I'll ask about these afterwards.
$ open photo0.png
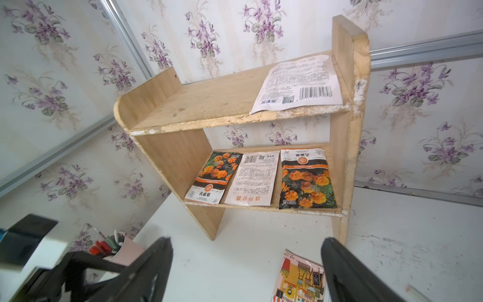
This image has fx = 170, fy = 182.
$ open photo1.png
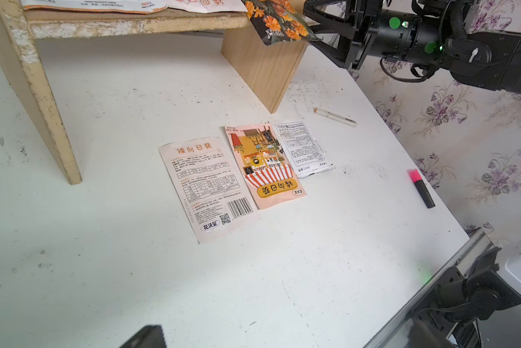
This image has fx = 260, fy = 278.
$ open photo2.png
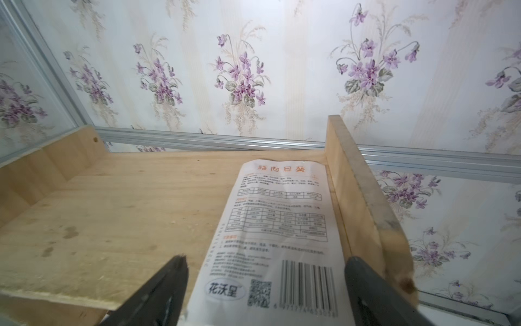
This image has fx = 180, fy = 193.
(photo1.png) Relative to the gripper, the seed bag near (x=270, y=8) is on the left.
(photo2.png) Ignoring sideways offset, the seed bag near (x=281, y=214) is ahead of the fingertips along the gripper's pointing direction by 7.6cm.
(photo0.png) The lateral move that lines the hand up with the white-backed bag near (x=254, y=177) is 2.5cm to the right.
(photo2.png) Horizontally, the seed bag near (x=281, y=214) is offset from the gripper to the right.
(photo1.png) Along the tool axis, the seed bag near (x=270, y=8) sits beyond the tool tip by 35.8cm.
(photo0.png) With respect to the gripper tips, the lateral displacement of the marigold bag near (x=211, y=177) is 9.3cm to the left.
